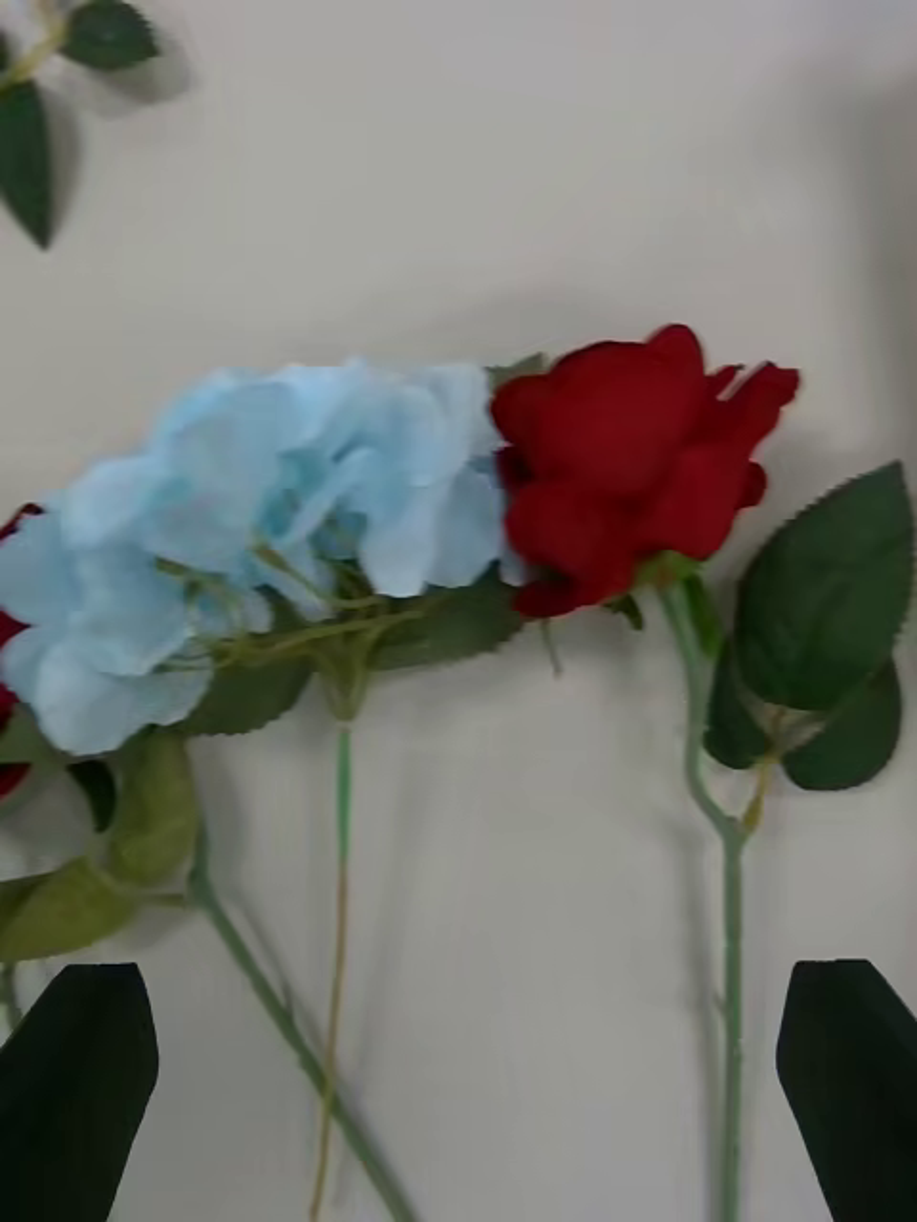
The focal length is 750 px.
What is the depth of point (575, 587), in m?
0.198
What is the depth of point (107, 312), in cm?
28.5
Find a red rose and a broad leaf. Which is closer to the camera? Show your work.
Red rose: pixel (597, 464), depth ~ 18.2 cm
Broad leaf: pixel (835, 592), depth ~ 20.4 cm
Comparison: 18.2 < 20.4
Closer: red rose
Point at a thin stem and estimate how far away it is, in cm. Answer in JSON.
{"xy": [344, 770], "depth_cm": 25.9}
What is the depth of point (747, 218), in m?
0.230
